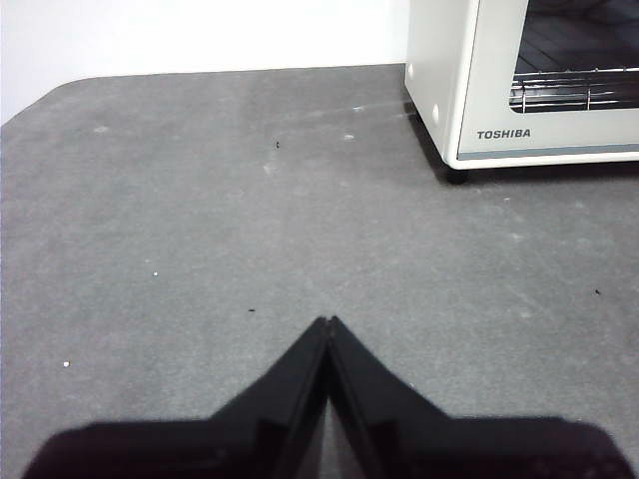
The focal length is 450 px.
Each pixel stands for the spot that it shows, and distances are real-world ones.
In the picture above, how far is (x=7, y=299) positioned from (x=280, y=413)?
294mm

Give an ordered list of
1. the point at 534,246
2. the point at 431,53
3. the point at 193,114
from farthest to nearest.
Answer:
the point at 193,114 → the point at 431,53 → the point at 534,246

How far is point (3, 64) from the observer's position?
661 mm

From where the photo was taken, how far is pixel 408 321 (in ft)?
0.877

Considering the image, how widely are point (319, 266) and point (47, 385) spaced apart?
0.557ft

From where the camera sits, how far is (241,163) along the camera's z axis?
17.41 inches

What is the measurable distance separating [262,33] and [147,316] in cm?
51.3

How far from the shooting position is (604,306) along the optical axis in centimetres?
27.1

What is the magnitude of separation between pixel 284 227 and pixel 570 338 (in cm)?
20.6

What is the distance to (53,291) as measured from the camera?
0.300 metres

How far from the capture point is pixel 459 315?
0.884ft

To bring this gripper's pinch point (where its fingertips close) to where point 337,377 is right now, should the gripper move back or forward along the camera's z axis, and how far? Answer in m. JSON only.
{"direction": "back", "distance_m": 0.023}

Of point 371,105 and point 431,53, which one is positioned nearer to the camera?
point 431,53

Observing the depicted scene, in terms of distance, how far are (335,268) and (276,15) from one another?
48.3 centimetres

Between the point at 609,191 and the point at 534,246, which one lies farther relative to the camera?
the point at 609,191

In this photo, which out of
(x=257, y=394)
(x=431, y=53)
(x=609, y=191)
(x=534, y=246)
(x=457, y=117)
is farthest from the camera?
(x=431, y=53)

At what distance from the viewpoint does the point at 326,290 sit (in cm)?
29.2

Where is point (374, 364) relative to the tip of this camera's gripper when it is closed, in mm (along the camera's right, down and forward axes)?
(10, -2, -24)

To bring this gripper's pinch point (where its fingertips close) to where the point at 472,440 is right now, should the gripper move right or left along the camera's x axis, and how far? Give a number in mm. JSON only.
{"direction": "right", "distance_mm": 16}

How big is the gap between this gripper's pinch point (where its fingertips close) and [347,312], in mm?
153

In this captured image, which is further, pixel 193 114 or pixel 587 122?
pixel 193 114

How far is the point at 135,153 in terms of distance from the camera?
0.467 meters

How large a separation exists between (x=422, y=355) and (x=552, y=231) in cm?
15.8

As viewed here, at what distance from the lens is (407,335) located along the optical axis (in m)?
0.259

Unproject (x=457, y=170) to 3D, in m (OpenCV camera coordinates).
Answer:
(0.114, -0.061, 0.396)

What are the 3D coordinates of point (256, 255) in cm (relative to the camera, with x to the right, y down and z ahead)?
(-5.1, 1.1, 32.4)

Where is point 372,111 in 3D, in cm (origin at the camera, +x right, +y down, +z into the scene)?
(5.4, -15.3, 53.8)
